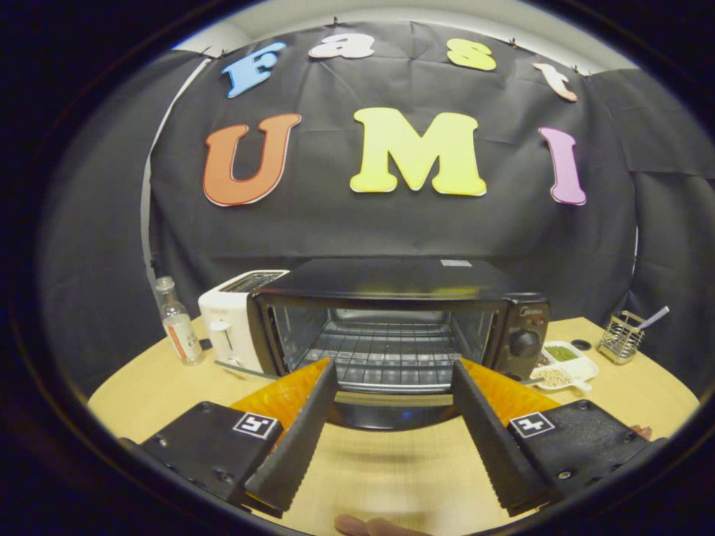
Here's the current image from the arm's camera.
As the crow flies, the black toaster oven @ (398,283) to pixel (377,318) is 209mm.
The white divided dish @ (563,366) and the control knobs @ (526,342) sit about 212mm from each other.
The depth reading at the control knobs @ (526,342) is 196mm.
